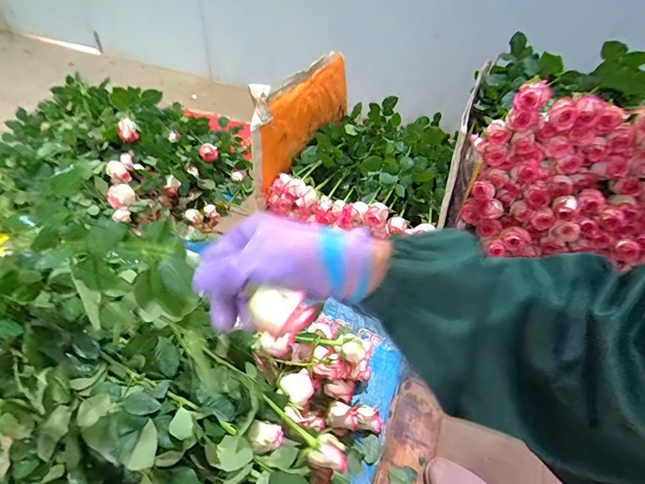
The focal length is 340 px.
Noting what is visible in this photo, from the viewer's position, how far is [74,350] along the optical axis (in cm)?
50.4

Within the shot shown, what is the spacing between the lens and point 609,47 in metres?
0.88

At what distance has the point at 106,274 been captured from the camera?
40.3 cm

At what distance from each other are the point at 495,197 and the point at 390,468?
20.28 inches

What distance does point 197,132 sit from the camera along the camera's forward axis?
3.933 feet

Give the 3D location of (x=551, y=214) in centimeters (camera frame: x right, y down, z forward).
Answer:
(40.2, -4.8, 59.8)

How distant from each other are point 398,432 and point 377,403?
0.208 feet

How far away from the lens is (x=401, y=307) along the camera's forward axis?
0.810ft

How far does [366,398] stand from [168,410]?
34.7cm

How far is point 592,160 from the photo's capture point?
60.3 centimetres

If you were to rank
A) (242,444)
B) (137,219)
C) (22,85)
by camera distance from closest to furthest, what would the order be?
(242,444), (137,219), (22,85)

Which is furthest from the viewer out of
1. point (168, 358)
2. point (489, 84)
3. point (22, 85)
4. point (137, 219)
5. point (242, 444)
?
point (22, 85)

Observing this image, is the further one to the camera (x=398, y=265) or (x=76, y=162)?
(x=76, y=162)

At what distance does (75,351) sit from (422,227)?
0.62 meters

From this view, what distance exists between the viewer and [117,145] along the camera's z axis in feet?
3.05

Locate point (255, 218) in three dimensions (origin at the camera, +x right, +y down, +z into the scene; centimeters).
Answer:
(-5.4, -1.9, 27.8)

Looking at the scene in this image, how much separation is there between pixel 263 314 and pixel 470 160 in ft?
1.63

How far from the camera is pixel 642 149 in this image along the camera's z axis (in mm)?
567

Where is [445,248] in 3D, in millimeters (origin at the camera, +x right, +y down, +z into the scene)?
(90, 5, 250)

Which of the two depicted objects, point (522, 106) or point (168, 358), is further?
point (522, 106)

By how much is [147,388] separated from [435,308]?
45.0cm

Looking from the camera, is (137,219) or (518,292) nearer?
(518,292)

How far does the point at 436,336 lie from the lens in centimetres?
24.1
